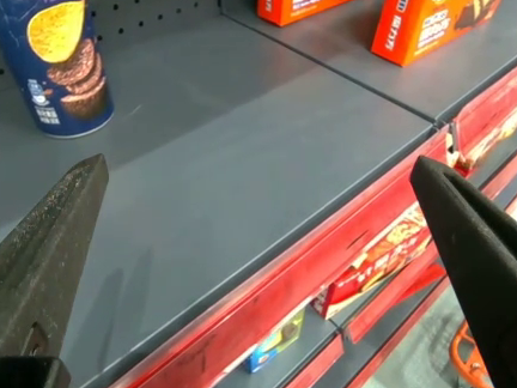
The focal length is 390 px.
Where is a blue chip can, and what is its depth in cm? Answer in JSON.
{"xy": [32, 0], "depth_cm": 24.6}
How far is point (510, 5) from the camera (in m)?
0.481
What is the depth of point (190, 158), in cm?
30.0
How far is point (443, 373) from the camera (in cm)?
102.8
